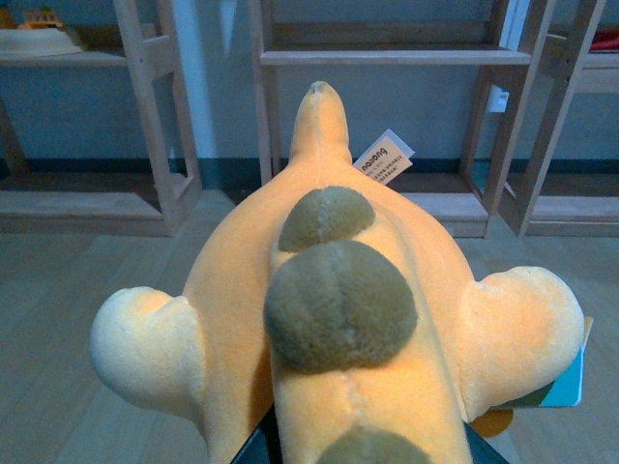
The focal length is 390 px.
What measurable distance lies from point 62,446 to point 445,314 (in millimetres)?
734

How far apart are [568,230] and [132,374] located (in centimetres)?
122.4

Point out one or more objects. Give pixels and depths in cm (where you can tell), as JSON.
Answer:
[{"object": "floor", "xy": [57, 260]}, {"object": "plush animal", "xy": [329, 319], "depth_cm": 5.8}]

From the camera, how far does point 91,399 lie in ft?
2.239

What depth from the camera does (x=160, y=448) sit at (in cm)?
60.7

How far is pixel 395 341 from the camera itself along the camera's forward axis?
62 mm

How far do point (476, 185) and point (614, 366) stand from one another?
2.128 feet

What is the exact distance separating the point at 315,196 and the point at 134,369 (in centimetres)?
8.9

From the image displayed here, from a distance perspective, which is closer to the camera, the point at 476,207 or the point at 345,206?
the point at 345,206

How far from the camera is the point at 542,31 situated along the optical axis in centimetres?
87.1

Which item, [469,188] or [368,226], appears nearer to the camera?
[368,226]

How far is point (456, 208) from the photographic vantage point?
1.121 m

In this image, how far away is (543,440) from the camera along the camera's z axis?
61.2cm

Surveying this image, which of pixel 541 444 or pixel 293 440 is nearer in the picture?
pixel 293 440

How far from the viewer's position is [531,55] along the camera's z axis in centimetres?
90.1

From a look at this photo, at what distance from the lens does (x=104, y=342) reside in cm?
13.0

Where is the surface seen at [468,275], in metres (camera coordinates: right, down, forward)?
(0.059, 0.015, 0.142)

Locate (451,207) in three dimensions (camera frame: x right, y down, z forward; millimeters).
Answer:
(416, -83, 1126)
